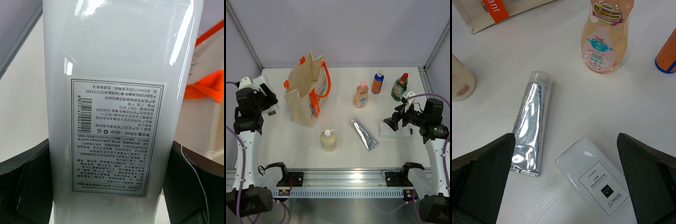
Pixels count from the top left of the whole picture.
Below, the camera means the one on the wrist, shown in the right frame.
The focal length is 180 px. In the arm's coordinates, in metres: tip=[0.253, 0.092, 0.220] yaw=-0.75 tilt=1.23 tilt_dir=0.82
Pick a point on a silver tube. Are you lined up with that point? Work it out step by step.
Silver tube: at (530, 123)
Spot straight below the gripper: (568, 160)
Gap right in the image ≈ -0.070 m
Gap up in the image ≈ 0.070 m
Image right, in the arm's axes = (cos(yaw), sin(yaw)) = (cos(-0.75), sin(-0.75)) = (0.732, -0.682)
Image up, in the arm's axes = (-sin(yaw), cos(yaw)) = (0.682, 0.732)
Move = gap right × image right + gap up × image up = -0.070 × (0.732, -0.682) + 0.070 × (0.682, 0.732) = (-0.003, 0.099) m
New position = tip + move = (0.253, 0.092) + (-0.003, 0.099) = (0.250, 0.191) m
Length of the move = √((-0.003)² + 0.099²) = 0.099 m
Lined up (within 0.02 m)? 0.099 ≥ 0.02, so no
